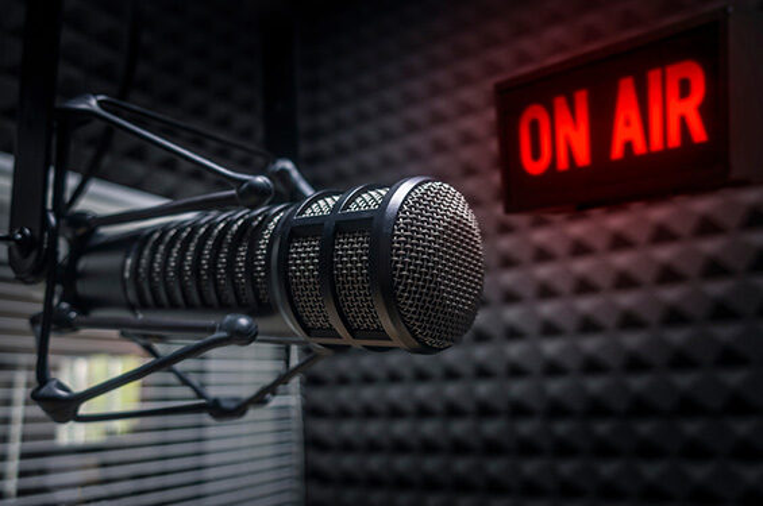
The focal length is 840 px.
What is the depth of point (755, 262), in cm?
70.0
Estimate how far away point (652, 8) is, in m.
0.771
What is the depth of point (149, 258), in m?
0.416
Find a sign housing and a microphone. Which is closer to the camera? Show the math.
Sign housing: at (623, 122), depth ≈ 73.4 cm
Microphone: at (303, 267), depth ≈ 34.0 cm
Depths: 34.0 < 73.4
Closer: microphone
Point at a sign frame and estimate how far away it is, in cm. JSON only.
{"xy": [635, 184], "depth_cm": 72.0}
